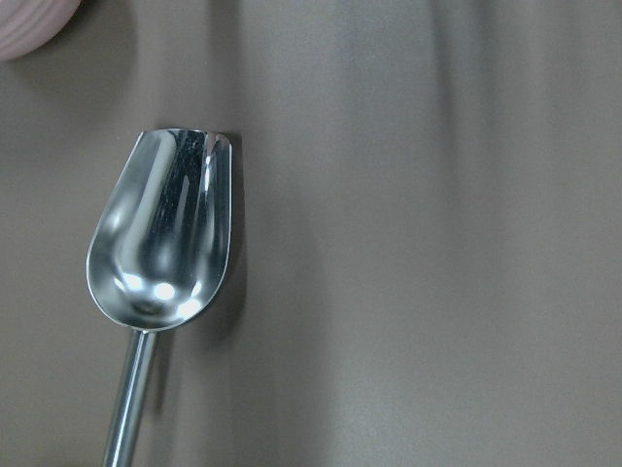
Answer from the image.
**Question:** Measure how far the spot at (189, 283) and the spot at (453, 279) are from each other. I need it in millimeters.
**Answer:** Approximately 178 mm.

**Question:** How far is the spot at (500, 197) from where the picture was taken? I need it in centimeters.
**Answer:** Approximately 30.5 cm.

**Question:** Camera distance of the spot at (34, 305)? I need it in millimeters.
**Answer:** Approximately 349 mm.

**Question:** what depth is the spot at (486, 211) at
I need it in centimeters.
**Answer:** Approximately 30.6 cm.

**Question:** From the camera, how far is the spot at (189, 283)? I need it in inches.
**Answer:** Approximately 11.7 in.

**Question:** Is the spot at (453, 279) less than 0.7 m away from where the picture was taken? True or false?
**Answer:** True.

